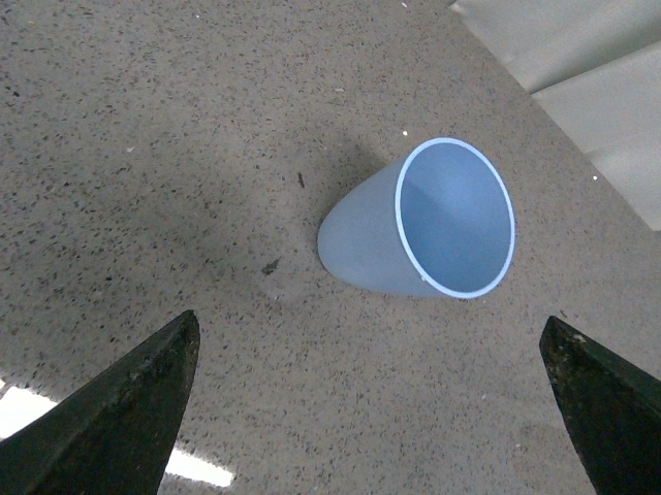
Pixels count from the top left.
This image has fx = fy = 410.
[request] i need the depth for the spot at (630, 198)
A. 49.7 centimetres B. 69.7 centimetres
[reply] A
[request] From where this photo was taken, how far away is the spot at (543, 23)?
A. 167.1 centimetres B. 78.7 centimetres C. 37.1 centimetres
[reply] C
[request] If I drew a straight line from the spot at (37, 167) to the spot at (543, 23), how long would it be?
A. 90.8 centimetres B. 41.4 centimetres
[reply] B
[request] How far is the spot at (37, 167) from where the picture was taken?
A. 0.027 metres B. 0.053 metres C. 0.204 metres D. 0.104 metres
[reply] C
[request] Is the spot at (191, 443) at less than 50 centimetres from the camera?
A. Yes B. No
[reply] A
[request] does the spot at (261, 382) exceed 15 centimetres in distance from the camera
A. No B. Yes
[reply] B
